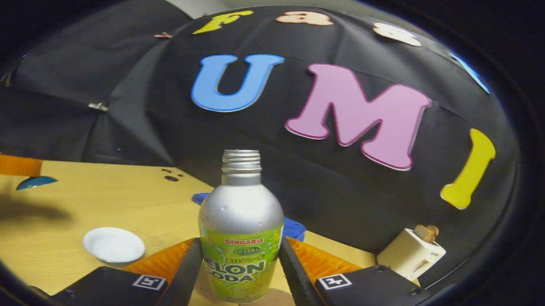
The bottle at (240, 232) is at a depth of 9.6 centimeters.
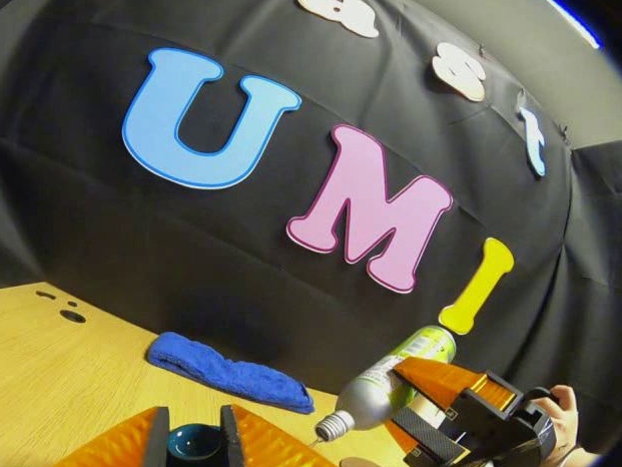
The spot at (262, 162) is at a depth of 64.4 centimeters.
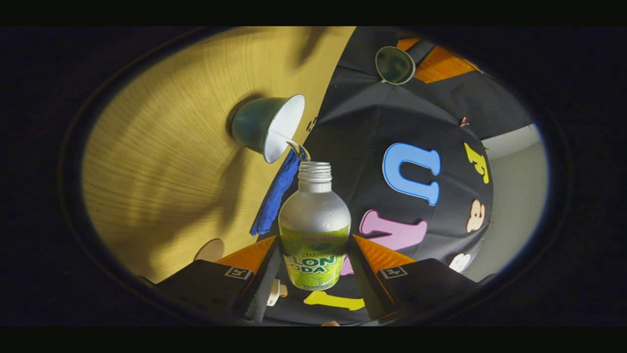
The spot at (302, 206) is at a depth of 11.0 centimeters.
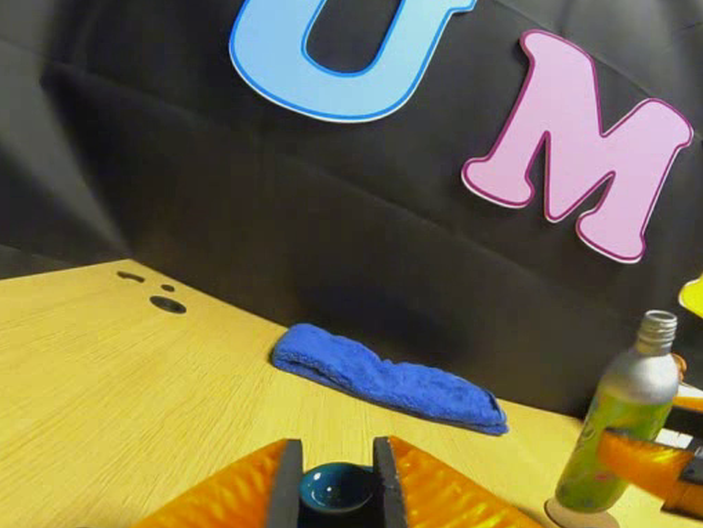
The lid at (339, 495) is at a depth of 11.4 centimeters.
